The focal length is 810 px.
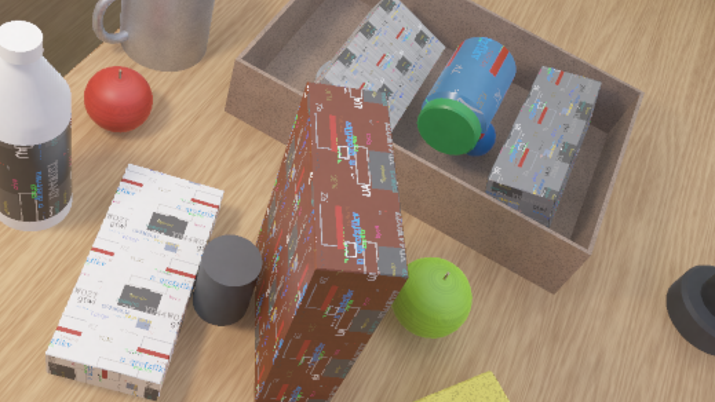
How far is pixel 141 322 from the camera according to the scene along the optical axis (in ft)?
2.07

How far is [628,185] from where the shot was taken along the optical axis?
0.92m

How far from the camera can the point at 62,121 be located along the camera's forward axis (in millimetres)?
605

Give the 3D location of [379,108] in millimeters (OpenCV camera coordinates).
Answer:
(16, -66, 576)

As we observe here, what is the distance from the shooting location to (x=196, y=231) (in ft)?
2.27

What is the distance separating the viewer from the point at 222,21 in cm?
90.1

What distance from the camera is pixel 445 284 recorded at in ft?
2.27

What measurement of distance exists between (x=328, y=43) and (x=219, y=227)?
0.29 metres

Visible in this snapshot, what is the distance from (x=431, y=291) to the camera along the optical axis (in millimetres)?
688

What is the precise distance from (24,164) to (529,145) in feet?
1.54

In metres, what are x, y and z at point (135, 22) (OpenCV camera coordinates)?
(-0.219, -0.176, 0.791)

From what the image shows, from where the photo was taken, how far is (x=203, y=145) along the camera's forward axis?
2.601ft

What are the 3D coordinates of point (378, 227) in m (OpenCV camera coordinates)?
(0.013, 0.017, 0.514)

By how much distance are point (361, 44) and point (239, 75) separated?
137 millimetres

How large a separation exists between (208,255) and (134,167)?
12.8cm

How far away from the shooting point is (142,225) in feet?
2.23
